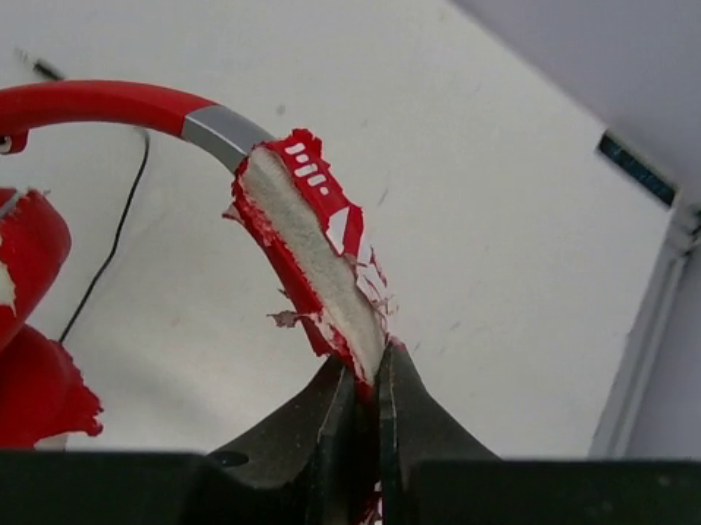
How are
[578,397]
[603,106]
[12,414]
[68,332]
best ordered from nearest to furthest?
[12,414] < [68,332] < [578,397] < [603,106]

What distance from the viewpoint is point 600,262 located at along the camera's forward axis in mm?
546

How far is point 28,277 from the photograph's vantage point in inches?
5.84

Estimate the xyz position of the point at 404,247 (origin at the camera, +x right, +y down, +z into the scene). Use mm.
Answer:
(47, -12, 490)

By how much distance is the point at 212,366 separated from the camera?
42.1cm

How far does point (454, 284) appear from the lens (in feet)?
1.621

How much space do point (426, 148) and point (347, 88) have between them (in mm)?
88

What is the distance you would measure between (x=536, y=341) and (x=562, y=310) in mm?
43

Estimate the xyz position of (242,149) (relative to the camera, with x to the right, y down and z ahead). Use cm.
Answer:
(-2.1, -2.2, 11.7)

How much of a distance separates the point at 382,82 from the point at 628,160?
0.280 metres

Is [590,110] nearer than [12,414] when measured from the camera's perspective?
No

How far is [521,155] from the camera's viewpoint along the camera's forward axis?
1.815 feet

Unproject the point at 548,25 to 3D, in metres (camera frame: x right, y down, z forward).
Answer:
(0.191, -0.229, 0.549)

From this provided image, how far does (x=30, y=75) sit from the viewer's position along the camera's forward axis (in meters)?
0.442

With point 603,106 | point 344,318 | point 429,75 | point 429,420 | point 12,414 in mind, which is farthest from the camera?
point 603,106

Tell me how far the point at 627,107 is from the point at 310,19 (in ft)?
1.072

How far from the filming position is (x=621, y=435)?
0.520 m

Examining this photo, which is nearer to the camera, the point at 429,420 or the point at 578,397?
the point at 429,420

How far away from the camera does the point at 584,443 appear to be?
0.487 m

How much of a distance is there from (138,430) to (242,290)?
0.121 meters

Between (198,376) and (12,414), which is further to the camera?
(198,376)

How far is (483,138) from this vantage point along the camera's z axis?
0.546m

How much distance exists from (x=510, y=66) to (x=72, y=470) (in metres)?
0.612
